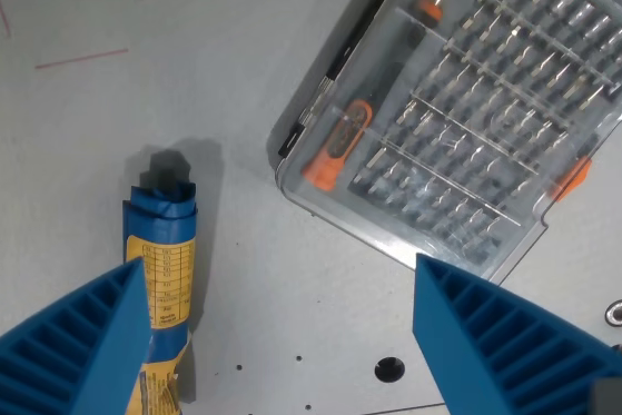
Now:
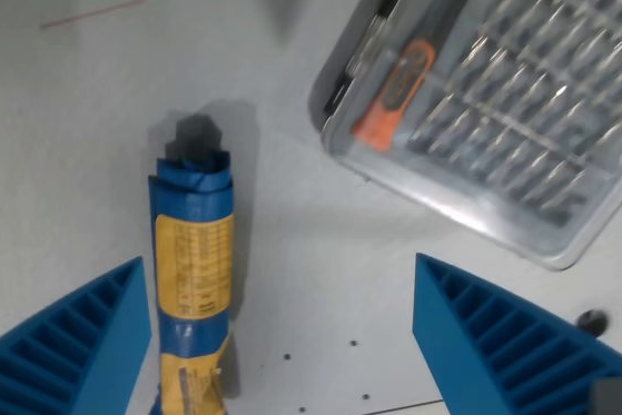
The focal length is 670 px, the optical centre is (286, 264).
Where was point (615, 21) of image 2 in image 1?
[527, 93]
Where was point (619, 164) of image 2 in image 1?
[531, 213]
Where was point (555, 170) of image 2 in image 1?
[474, 216]
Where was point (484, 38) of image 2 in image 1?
[415, 101]
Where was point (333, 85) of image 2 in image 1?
[287, 132]
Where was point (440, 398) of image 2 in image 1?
[374, 411]
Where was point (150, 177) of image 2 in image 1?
[124, 202]
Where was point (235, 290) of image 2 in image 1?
[194, 305]
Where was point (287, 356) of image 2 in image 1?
[239, 367]
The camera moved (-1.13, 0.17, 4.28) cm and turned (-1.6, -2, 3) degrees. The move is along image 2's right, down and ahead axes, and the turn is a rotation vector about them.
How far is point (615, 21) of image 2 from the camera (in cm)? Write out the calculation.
In image 1: (527, 93)
Lens distortion: small
Corrected for the turn = (527, 93) rotated by (1.6, 2, -3) degrees = (546, 57)
Disparity in x = 546 − 615 = -69 px
Pixels from centre = 546 − 286 = 260 px
Depth = (focal length × move right − pixels from centre × move ahead) / disparity = (670 × (-1.13) − 260 × 4.28) / (-69) = (-757.1 − 1112.8) / (-69) = -1869.9 / (-69) = 27.1 cm
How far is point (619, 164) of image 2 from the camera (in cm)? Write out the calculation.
In image 1: (531, 213)
Lens distortion: small
Corrected for the turn = (531, 213) rotated by (1.6, 2, -3) degrees = (555, 180)
Disparity in x = 555 − 619 = -64 px
Pixels from centre = 555 − 286 = 269 px
Depth = (focal length × move right − pixels from centre × move ahead) / disparity = (670 × (-1.13) − 269 × 4.28) / (-64) = (-757.1 − 1151.32) / (-64) = -1908.42 / (-64) = 29.8 cm
